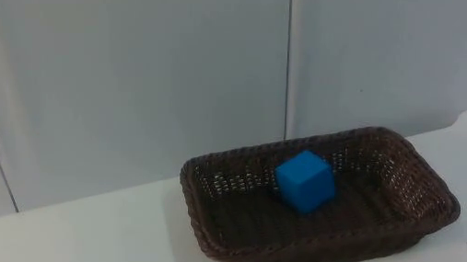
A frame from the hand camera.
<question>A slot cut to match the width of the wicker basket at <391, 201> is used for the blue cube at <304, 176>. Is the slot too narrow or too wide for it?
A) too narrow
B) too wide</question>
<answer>B)</answer>
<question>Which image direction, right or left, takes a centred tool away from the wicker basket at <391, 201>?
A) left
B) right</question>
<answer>A)</answer>
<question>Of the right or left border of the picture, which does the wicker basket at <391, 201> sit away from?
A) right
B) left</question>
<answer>B)</answer>
